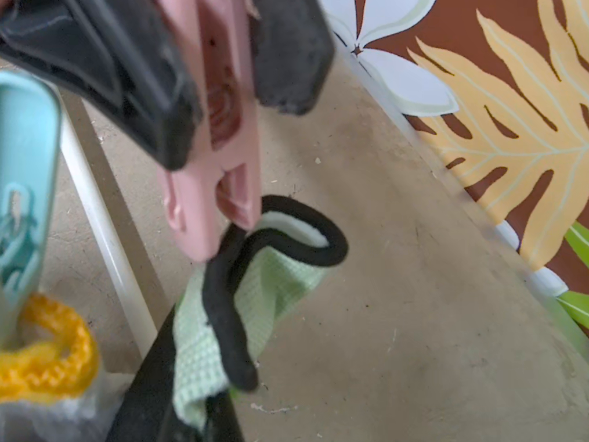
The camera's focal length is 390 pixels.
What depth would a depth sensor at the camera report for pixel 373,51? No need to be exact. About 43 cm
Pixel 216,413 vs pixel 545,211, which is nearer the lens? Pixel 216,413
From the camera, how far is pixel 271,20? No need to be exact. About 6 cm
